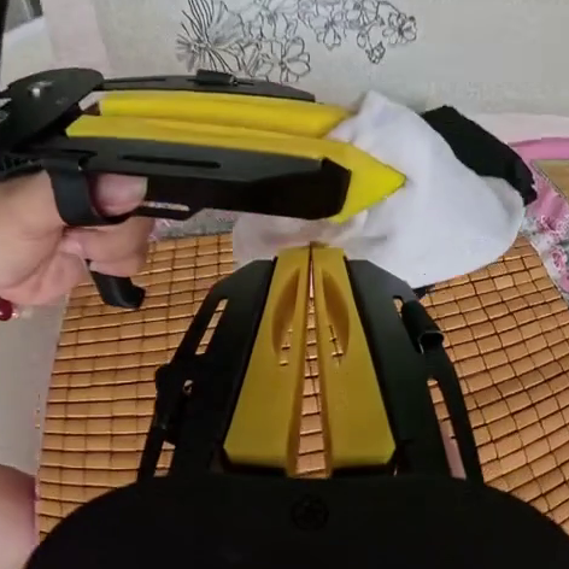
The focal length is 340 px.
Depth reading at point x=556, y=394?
0.337 metres
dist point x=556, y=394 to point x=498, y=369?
0.091 metres
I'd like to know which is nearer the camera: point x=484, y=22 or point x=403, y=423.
Point x=403, y=423
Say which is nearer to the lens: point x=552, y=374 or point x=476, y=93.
Point x=552, y=374
